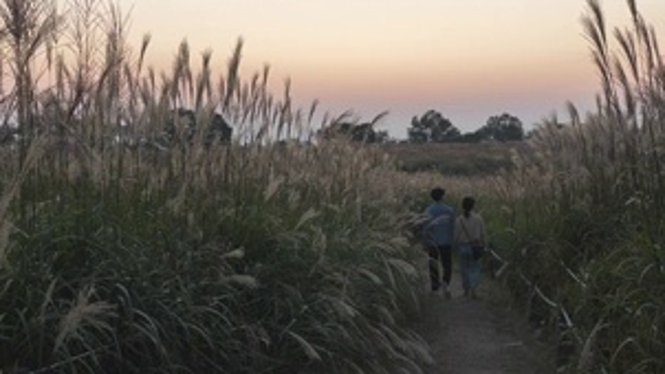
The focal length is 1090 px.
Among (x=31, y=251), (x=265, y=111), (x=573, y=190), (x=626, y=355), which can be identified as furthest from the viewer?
(x=573, y=190)

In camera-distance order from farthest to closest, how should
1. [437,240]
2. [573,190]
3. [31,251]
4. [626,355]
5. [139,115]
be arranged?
[437,240] → [573,190] → [139,115] → [626,355] → [31,251]

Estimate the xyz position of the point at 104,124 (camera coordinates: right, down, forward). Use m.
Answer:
(-1.24, -0.34, 5.99)

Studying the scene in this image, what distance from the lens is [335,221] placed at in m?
8.12

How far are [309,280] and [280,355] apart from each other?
2.45ft

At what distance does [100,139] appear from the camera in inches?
234

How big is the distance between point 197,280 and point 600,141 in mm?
4379

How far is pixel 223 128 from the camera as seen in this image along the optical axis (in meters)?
7.11

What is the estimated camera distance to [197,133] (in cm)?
632

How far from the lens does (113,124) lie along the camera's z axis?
19.9 feet

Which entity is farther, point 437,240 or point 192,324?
point 437,240

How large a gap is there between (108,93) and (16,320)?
2470mm

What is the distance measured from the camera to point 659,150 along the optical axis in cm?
601

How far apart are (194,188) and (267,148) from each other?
1.79 meters

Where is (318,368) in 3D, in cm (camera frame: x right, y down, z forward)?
(-7, 93, 559)

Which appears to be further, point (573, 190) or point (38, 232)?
point (573, 190)

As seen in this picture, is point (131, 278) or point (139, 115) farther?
point (139, 115)

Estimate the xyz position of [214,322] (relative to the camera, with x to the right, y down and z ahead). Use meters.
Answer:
(-0.50, 0.58, 4.69)

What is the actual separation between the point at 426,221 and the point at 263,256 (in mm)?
8157

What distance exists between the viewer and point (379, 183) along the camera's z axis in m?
12.9

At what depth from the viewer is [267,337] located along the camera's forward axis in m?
4.94

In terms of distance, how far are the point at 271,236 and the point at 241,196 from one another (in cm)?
46

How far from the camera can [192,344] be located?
4.42 meters
